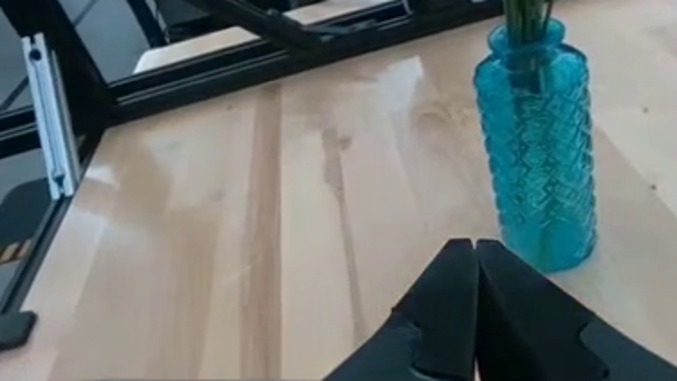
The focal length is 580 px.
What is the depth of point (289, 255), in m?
0.373
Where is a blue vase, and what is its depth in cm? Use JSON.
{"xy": [533, 98], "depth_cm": 24.5}
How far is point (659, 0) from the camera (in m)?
0.550
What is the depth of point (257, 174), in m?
0.458
